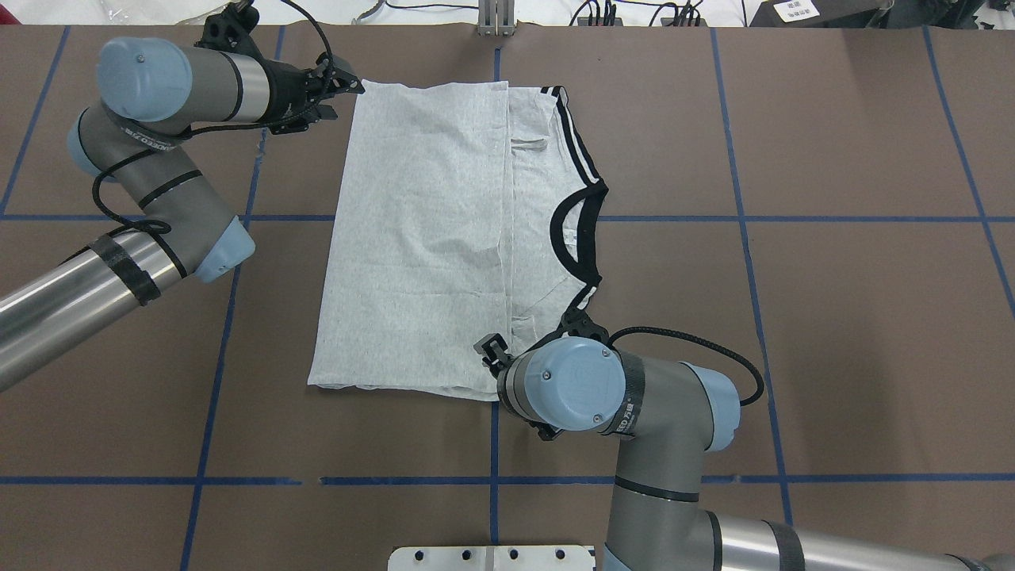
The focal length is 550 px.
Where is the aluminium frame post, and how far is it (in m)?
(495, 17), 0.992 m
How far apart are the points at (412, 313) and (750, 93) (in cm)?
70.8
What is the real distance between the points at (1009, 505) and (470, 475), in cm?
73.9
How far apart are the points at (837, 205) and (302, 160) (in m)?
0.892
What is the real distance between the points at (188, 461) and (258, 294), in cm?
25.1
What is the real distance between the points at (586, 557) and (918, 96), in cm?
97.4
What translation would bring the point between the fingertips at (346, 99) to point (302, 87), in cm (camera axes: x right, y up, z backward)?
-1.5, -3.0, 13.4
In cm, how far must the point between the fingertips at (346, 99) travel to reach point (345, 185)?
15.3
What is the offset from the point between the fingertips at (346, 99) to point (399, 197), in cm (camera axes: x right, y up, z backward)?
5.9, -12.8, -9.0
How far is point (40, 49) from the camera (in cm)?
101.1
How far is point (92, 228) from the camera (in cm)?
88.4
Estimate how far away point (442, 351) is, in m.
0.799
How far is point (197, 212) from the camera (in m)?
0.608
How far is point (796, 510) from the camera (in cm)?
75.0
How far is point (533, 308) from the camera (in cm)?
84.1
